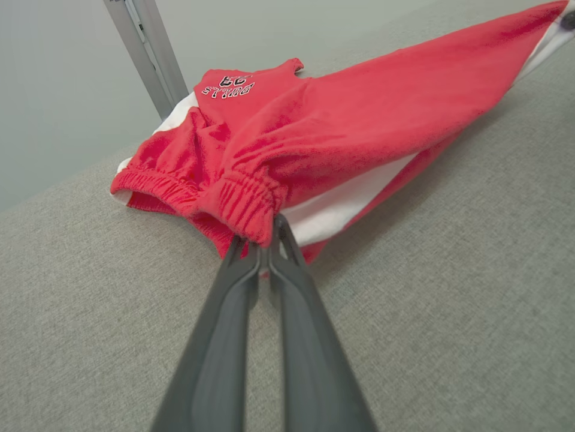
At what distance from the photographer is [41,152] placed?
0.496m

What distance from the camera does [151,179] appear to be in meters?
0.198

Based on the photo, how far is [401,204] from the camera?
0.201 meters

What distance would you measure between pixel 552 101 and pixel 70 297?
406 mm

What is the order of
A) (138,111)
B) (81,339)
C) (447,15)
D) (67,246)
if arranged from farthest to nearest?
(138,111) > (447,15) > (67,246) > (81,339)

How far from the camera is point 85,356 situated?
0.154 meters

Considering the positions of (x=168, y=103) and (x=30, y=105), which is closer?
(x=30, y=105)

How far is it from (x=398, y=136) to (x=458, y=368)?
0.395 ft

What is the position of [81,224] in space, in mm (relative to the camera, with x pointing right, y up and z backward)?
(-173, -7, -228)

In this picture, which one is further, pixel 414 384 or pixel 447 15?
pixel 447 15

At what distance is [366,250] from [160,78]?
1.903 feet

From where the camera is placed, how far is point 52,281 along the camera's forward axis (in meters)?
0.190

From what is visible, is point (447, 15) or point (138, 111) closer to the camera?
point (447, 15)

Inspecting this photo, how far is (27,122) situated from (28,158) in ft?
0.229

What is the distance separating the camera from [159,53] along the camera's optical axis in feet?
1.750

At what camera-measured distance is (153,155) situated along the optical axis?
8.93 inches

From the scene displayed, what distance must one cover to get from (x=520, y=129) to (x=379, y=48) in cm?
21.6

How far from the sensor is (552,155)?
8.60 inches

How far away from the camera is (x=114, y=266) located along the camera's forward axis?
7.59 inches

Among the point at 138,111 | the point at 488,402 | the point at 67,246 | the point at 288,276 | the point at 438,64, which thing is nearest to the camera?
the point at 288,276

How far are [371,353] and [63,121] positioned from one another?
62.6 centimetres

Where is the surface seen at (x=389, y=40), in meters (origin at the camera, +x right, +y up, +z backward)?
(0.138, 0.237, -0.399)

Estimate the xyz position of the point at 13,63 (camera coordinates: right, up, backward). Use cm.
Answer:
(-44.3, 24.8, -40.6)
